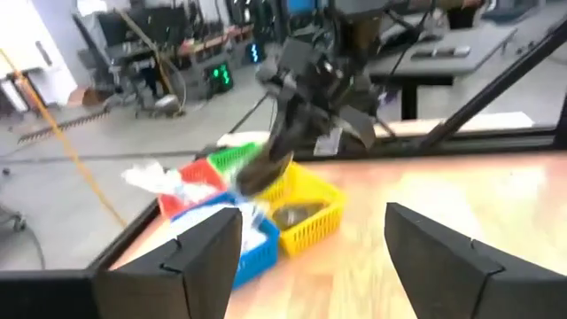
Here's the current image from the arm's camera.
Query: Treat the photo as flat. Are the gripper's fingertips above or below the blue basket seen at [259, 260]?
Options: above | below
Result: above
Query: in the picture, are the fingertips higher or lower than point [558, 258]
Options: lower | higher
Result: higher
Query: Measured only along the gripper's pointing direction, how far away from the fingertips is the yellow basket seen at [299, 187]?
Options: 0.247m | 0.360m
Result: 0.360m
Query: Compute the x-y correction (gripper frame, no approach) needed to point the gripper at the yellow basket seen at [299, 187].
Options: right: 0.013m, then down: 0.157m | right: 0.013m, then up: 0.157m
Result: right: 0.013m, then down: 0.157m
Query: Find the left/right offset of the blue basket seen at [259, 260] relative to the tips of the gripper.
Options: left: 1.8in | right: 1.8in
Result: left: 1.8in
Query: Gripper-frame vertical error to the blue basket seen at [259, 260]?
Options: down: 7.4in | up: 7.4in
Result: down: 7.4in
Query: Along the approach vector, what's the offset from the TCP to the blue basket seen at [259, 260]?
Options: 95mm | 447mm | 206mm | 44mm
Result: 206mm
